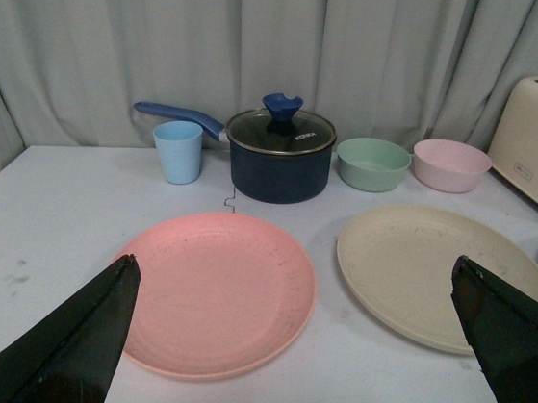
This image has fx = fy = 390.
* **axial distance tip to the beige plate seen at (x=436, y=272) (millimetres):** 255
* **fingers-to-beige plate seen at (x=436, y=272) vertical offset, gripper frame (millimetres; count down as positive):** +252
* **the pink plate seen at (x=215, y=290) horizontal side vs hand:** left
* **fingertip advance needed to reach the pink plate seen at (x=215, y=290) (millimetres):** 227
* **the beige plate seen at (x=436, y=272) left-right offset from the fingertips (millimetres; use signs: + is left):** -207
